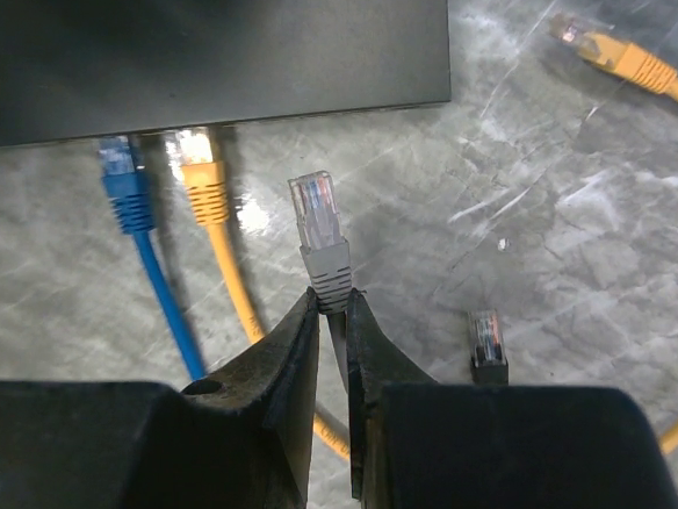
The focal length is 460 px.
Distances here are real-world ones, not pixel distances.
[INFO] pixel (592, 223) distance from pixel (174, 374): 180 mm
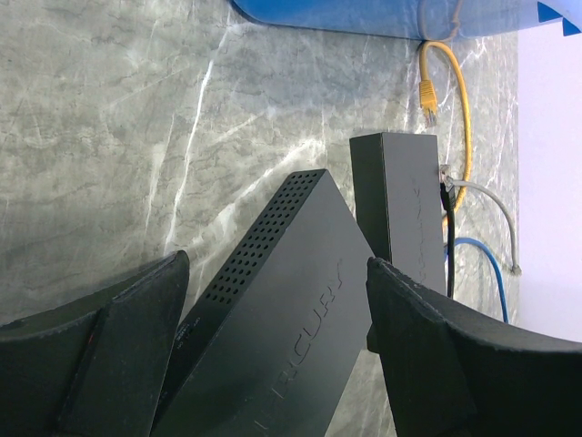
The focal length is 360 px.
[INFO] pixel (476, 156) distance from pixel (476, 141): 21 mm
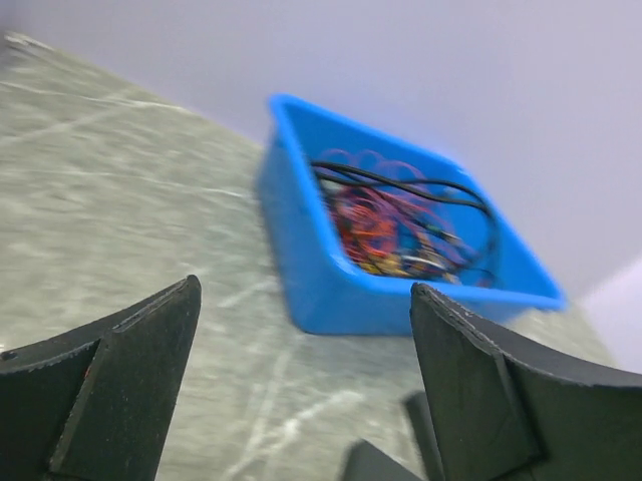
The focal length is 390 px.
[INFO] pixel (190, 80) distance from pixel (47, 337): 426 mm
